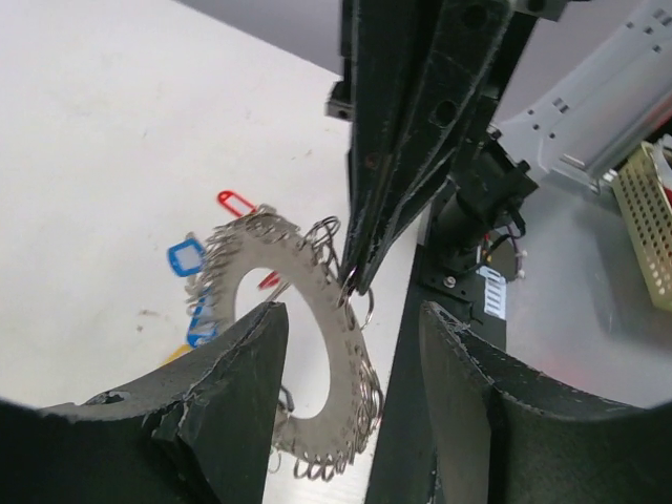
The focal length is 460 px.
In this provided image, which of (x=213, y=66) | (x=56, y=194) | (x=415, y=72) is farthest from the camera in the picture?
(x=213, y=66)

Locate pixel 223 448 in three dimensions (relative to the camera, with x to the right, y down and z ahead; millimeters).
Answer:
(-21, 36, 84)

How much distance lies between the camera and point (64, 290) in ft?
1.307

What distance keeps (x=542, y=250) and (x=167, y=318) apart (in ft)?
1.614

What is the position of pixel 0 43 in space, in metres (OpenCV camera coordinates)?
(-0.382, -0.237, 0.533)

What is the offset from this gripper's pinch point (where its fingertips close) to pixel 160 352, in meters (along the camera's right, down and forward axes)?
(-0.155, 0.066, 0.244)

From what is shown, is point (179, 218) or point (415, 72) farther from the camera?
point (179, 218)

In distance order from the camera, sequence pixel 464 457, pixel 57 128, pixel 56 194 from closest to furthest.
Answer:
pixel 464 457, pixel 56 194, pixel 57 128

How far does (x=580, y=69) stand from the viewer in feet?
1.423

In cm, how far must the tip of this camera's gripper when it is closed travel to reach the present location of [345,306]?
4.2

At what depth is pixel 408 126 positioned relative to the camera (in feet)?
0.556

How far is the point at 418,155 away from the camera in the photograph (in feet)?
0.565

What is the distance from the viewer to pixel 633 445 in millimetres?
39

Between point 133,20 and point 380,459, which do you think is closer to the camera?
point 380,459

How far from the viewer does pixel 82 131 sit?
0.497 m

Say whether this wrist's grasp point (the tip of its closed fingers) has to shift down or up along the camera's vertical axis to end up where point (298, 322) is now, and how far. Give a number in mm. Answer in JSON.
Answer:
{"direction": "down", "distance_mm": 49}

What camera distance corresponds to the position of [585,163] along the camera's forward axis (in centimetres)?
75.6

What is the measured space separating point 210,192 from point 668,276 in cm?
62.2

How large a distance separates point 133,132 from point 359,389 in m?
0.440

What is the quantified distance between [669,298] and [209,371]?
0.716 metres

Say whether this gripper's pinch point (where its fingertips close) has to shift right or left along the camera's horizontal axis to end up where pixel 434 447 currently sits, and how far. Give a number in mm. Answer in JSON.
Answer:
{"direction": "right", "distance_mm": 87}

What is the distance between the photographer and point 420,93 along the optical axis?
164 millimetres

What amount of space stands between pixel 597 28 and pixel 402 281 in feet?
1.555

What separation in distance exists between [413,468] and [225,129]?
0.432m

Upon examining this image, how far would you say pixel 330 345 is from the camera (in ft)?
0.674

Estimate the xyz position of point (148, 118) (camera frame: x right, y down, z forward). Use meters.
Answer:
(-0.217, -0.155, 0.537)

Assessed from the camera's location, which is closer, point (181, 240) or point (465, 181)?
point (181, 240)
